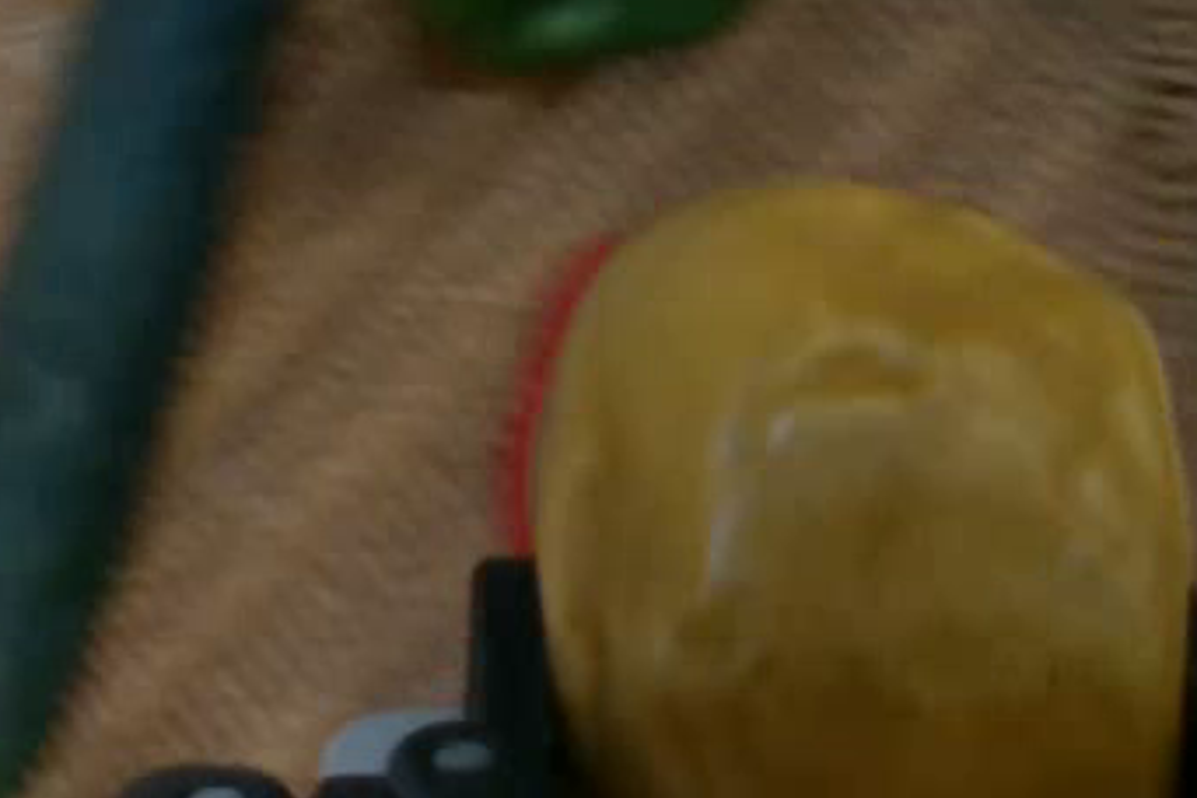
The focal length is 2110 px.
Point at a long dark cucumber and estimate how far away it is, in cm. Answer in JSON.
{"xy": [22, 526], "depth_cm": 37.2}
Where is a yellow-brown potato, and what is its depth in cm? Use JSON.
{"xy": [862, 484], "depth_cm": 14.2}
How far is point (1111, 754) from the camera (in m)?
0.145
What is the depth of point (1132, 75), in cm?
35.8
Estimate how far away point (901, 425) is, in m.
0.143
